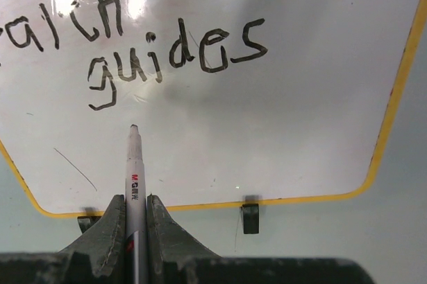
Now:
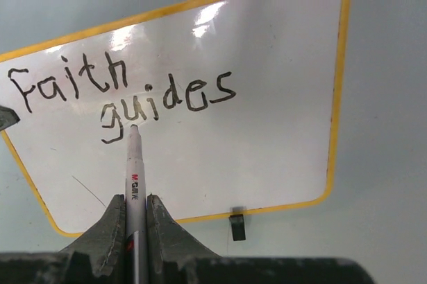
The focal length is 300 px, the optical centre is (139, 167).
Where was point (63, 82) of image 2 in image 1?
[38, 24]
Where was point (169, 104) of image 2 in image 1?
[177, 62]
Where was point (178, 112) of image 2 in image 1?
[187, 73]
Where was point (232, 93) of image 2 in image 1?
[263, 50]
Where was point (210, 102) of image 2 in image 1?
[231, 61]
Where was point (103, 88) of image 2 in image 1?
[91, 35]
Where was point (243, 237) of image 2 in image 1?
[256, 231]
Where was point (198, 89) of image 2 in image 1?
[216, 41]
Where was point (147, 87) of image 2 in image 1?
[149, 37]
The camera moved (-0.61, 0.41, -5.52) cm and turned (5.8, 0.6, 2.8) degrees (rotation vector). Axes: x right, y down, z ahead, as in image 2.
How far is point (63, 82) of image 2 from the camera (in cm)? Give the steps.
In image 1: (38, 24)
Lens distortion: small
Without the rotation = (38, 24) rotated by (-5.8, -0.6, -2.8) degrees = (33, 64)
Disparity in x = 33 - 63 = -30 px
Pixels from centre = 33 - 139 = -106 px
Depth = (focal length * move right - pixels from centre * move ahead) / disparity = (300 * (-0.61) - (-106) * (-5.52)) / (-30) = (-183 - 585.12) / (-30) = -768.12 / (-30) = 25.6 cm
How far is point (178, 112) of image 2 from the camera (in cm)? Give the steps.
In image 1: (187, 73)
Lens distortion: small
Without the rotation = (187, 73) rotated by (-5.8, -0.6, -2.8) degrees = (179, 103)
Disparity in y = 103 - 112 = -9 px, too small to triangulate
Estimated depth ~ 25.6 cm
